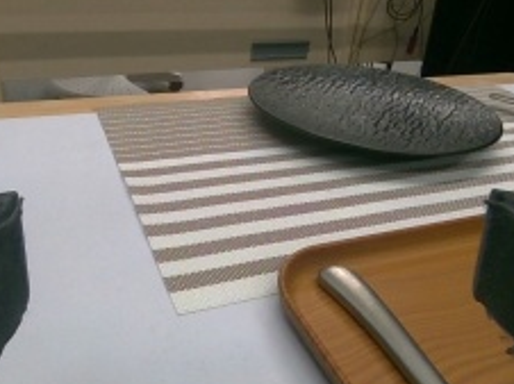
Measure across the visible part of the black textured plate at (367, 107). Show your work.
True size ≈ 19.9 cm
Opposite edges: (251, 85), (499, 134)
Apparent size = √((499 - 251)² + (134 - 85)²) = 253 px
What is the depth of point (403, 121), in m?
0.426
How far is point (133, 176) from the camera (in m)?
0.328
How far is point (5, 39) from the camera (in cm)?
132.1
